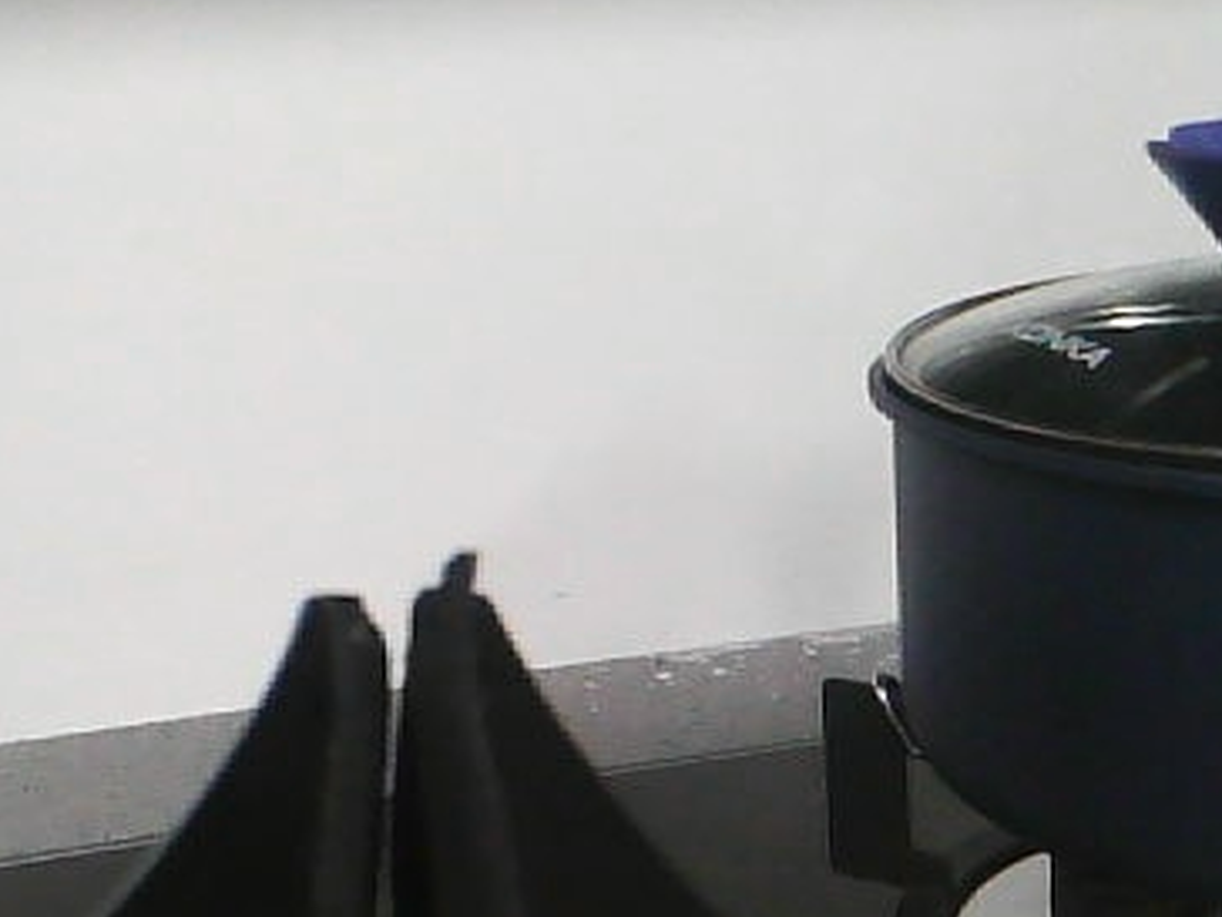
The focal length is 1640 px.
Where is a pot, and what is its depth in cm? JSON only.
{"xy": [1183, 478], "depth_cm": 28.4}
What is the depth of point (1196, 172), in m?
0.331
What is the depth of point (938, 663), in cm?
34.9
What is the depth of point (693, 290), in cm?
60.0
